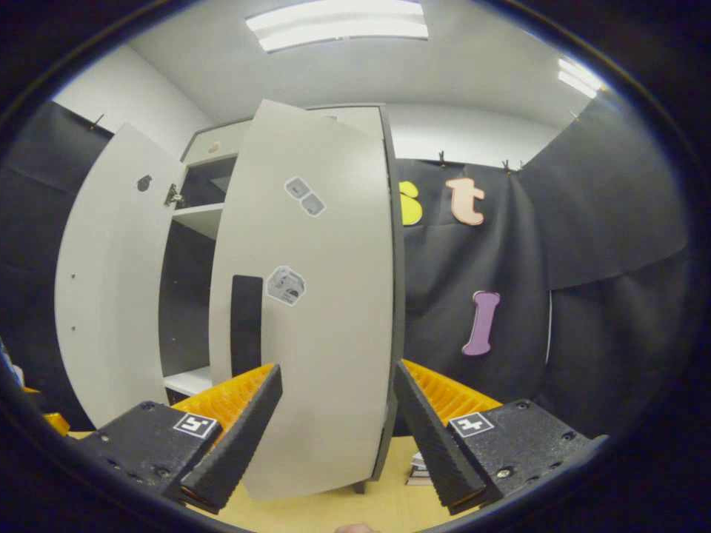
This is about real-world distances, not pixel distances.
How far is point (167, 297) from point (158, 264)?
0.091 meters

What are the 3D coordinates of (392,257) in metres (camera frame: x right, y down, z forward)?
(0.059, -0.015, 0.370)

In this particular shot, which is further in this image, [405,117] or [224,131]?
[405,117]

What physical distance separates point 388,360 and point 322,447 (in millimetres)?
210

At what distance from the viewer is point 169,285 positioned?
422 millimetres

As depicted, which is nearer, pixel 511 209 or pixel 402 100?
pixel 511 209

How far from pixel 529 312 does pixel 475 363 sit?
0.319 metres

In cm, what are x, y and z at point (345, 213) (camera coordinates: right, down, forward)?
(-1.4, -9.3, 35.8)

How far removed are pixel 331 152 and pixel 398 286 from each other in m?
0.279

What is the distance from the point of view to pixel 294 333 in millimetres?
305

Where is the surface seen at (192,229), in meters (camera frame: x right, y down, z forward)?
(-0.428, -0.117, 0.509)

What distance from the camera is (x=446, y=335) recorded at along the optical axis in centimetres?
79.4

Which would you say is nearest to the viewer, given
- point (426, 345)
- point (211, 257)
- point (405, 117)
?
point (211, 257)

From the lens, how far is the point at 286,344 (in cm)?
29.8

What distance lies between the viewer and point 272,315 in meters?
0.297

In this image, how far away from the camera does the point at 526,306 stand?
2.480ft

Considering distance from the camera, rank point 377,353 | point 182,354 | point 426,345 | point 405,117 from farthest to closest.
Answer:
point 405,117, point 426,345, point 182,354, point 377,353

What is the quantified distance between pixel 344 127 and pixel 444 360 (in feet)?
2.874

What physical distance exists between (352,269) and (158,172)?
0.484 meters

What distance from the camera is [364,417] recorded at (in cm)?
30.8

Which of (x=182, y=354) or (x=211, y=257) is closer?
(x=182, y=354)

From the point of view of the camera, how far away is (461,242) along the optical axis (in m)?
0.857

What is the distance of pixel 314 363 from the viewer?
30.7cm
